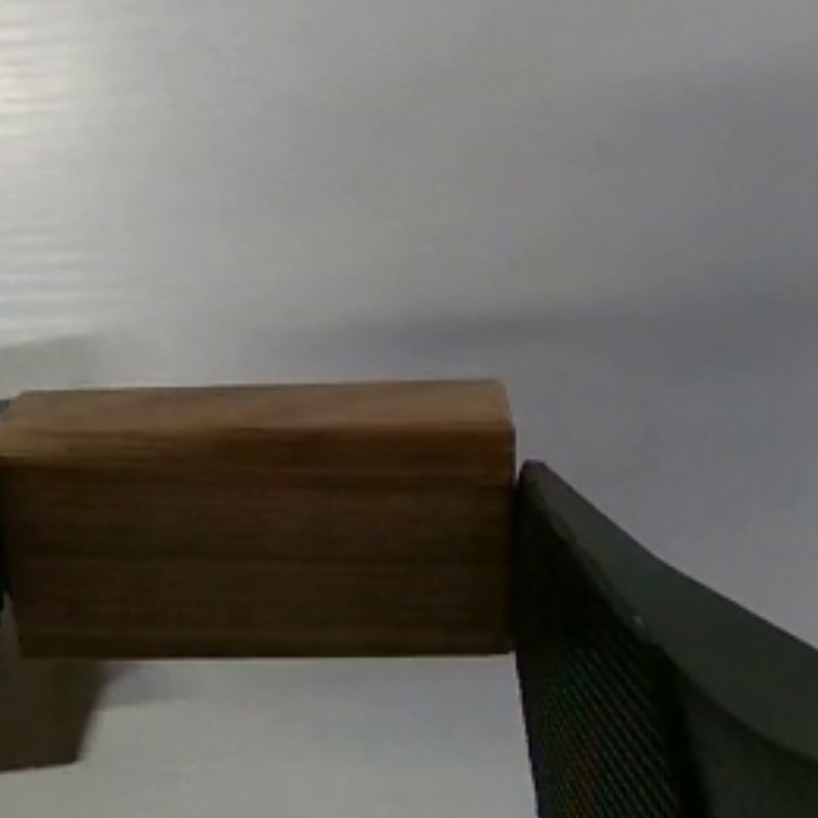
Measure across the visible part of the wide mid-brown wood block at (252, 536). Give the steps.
Physical size ≈ 3.2 cm
Endpoints: (250, 388), (255, 656)
Size in pixels = sqrt((255 - 250)^2 + (656 - 388)^2) = 268 px
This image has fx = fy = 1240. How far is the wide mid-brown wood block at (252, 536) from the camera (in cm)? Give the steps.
Distance = focal length * physical size / size in pixels = 1240 * 3.2 / 268 = 14.8 cm
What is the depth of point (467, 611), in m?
0.143
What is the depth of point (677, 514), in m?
0.230
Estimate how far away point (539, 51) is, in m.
0.217
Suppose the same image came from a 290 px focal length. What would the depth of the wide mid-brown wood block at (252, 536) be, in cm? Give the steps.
Distance = focal length * physical size / size in pixels = 290 * 3.2 / 268 = 3.5 cm
